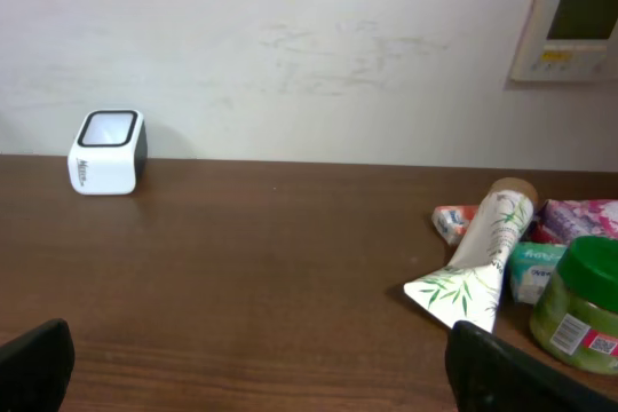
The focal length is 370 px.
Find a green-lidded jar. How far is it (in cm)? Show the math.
Position in the image: (577, 319)
Opposite edges: (577, 238), (577, 366)
Size in the image = 366 - 238 = 128 px
Real size ≈ 9.6 cm
Depth = focal length · real size / size in the image = 370 · 9.6 / 128 = 27.8 cm
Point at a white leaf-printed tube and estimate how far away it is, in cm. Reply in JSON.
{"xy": [456, 292], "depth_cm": 31.4}
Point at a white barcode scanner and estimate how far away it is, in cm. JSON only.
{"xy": [107, 156], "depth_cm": 50.4}
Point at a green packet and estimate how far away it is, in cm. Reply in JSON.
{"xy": [535, 256], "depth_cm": 35.6}
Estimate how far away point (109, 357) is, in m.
0.291
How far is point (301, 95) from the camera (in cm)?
58.4
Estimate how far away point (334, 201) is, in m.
0.514
